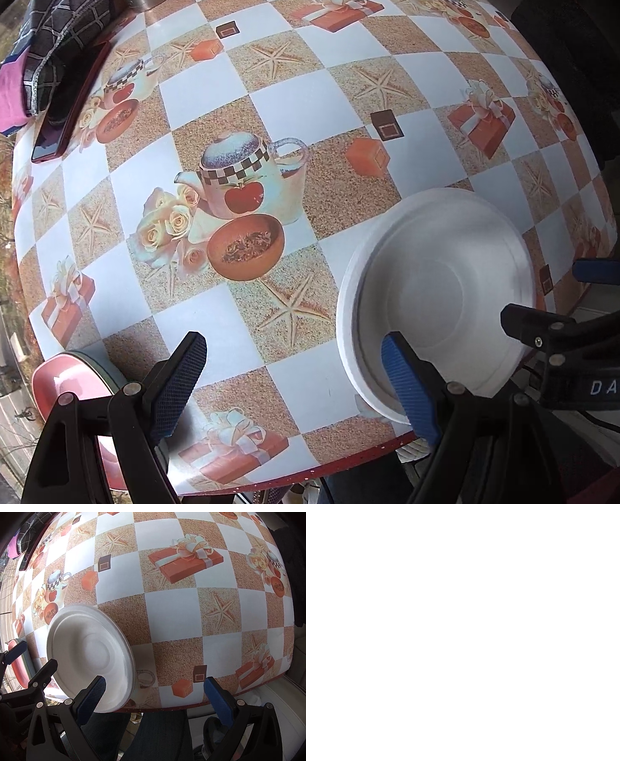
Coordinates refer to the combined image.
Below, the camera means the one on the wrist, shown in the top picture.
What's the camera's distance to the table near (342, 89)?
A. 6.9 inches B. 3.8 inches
A.
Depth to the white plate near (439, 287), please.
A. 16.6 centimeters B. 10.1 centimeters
A.
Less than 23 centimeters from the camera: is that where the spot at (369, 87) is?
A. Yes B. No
A.
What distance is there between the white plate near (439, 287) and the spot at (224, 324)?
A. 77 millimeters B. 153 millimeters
B.
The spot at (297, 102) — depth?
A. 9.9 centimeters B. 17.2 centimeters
B.
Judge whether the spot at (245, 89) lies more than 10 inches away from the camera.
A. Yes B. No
B.
